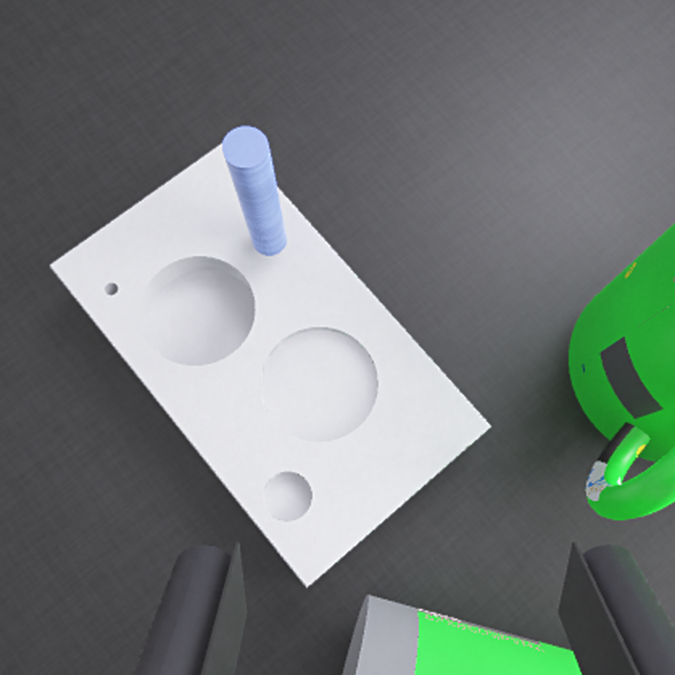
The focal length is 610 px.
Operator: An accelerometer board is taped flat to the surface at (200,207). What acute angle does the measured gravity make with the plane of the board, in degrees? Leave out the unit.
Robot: 90
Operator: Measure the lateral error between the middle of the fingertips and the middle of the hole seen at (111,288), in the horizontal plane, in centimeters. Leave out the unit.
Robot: 13.0
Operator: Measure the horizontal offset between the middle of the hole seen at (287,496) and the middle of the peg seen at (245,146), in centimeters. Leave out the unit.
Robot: 9.1
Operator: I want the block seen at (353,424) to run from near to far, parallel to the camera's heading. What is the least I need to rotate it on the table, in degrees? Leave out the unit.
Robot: 38
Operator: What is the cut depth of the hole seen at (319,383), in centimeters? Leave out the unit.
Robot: 0.3
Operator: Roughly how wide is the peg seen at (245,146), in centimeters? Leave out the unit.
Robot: 1.2
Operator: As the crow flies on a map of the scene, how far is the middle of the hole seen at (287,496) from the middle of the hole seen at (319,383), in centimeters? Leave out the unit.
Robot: 3.9
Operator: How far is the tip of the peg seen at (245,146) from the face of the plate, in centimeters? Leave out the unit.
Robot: 5.5
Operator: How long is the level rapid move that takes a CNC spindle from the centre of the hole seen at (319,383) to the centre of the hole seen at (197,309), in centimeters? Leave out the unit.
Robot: 5.0
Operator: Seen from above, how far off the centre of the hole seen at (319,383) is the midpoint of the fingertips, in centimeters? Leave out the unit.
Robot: 6.1
